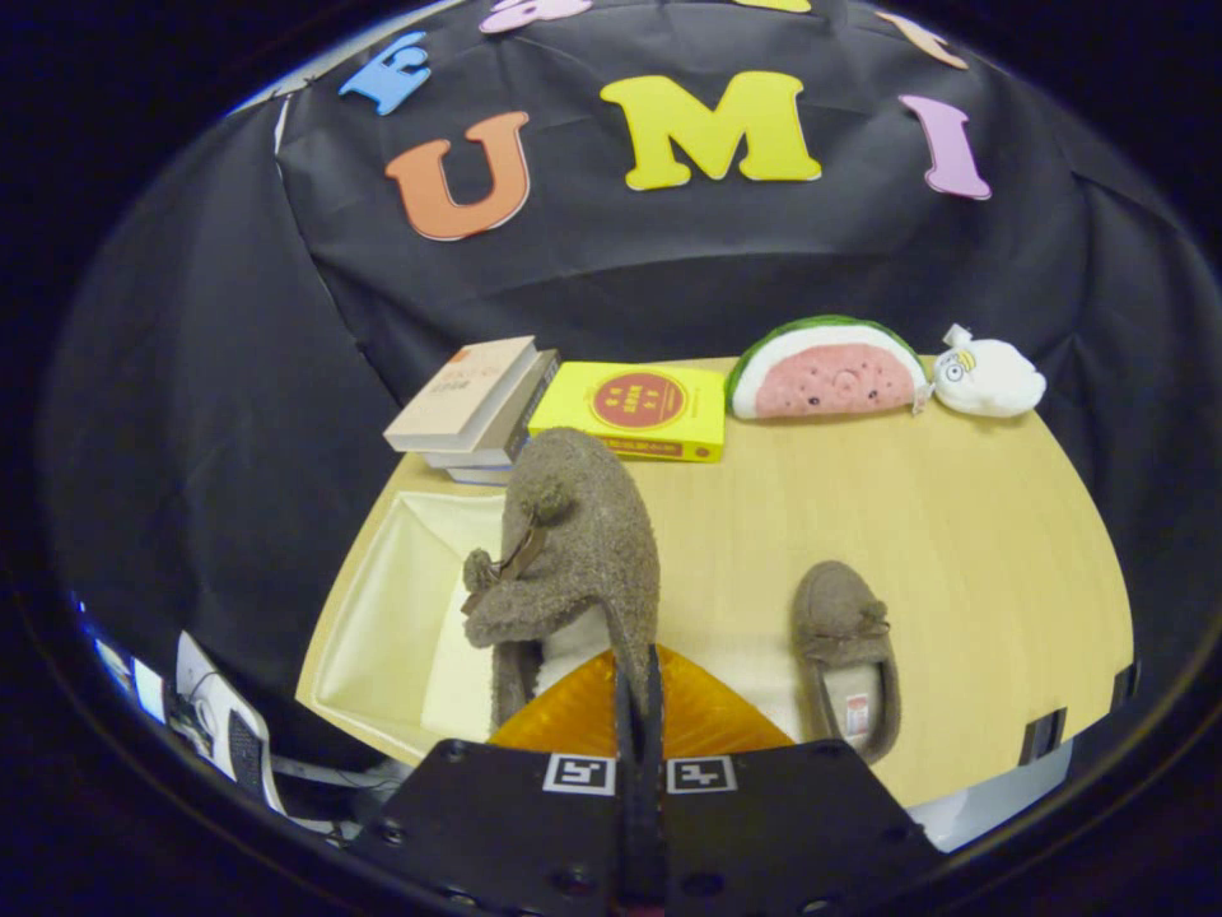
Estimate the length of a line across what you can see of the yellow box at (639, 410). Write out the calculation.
Physical span ≈ 25.8 cm
Edge pixels: (540, 402), (723, 418)
Span in pixels = √((723 - 540)² + (418 - 402)²) = 184 px
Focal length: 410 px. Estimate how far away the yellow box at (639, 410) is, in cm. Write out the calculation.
Distance from the camera = focal length × physical span / span in pixels = 410 × 25.8 / 184 = 57.5 cm
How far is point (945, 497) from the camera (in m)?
0.43
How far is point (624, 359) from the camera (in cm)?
87.8
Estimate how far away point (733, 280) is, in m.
0.72
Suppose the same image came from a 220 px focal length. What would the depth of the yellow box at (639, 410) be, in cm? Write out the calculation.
Distance from the camera = focal length × physical span / span in pixels = 220 × 25.8 / 184 = 30.8 cm
